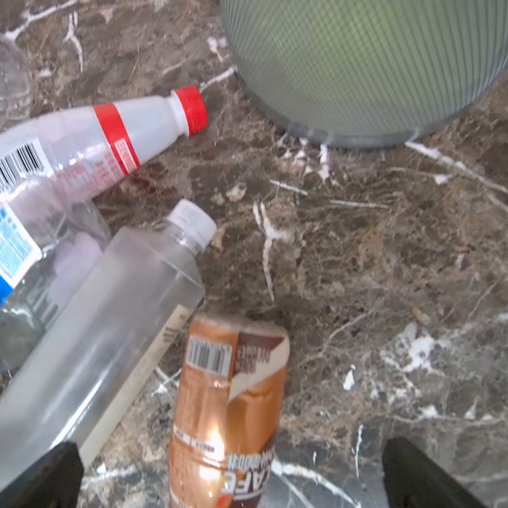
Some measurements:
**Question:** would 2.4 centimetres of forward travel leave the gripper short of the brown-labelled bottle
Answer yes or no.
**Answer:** Yes.

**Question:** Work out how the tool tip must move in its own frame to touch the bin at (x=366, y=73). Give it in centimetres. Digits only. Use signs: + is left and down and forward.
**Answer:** -7.7, -10.4, 14.1

